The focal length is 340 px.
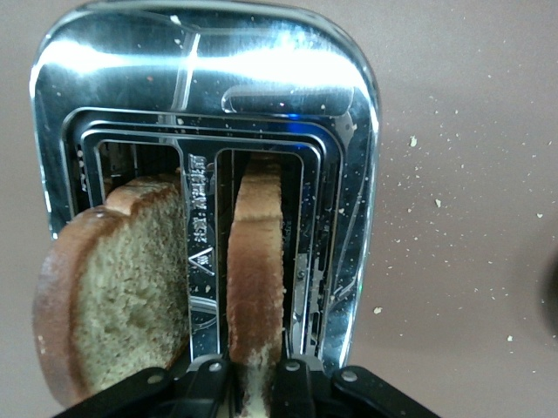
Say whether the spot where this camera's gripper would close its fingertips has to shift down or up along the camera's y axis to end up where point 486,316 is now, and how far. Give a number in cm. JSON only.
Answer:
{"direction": "down", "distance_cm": 5.1}

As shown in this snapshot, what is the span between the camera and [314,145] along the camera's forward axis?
135mm

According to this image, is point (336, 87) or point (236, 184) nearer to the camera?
point (336, 87)

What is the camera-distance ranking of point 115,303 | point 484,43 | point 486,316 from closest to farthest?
point 115,303, point 484,43, point 486,316

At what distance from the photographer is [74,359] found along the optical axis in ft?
0.409

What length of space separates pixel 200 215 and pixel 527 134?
304 mm

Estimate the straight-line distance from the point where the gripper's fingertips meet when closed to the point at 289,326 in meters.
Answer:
0.016

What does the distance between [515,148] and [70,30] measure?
0.341 m

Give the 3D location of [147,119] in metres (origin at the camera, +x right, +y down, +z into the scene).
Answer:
(-0.054, -0.038, 0.136)

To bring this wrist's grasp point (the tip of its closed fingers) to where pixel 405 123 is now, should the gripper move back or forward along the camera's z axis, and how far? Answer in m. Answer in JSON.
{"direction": "forward", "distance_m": 0.138}

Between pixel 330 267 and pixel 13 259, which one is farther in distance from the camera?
pixel 13 259

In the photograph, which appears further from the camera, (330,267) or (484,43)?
(484,43)

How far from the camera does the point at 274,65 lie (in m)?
0.125

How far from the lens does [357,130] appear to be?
13.2 cm

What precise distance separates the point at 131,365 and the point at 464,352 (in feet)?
1.220

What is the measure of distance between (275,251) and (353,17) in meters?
0.244

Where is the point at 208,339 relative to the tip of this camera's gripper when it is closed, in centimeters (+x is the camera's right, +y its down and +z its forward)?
(-2.7, 0.3, 0.9)

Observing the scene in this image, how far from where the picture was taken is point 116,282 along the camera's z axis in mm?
138

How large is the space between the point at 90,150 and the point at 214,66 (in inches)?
2.62

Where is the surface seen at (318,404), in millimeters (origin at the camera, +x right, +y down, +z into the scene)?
(12, 60, 105)

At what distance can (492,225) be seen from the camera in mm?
330

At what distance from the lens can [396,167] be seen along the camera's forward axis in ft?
1.039

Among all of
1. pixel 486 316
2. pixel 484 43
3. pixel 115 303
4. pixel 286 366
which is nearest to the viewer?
pixel 286 366

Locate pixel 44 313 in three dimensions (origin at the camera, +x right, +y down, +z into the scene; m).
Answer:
(-0.086, 0.037, 0.121)

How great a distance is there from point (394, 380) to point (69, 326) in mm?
392

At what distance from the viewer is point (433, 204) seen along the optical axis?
32.6cm

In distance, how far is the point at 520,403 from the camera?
40.5 centimetres
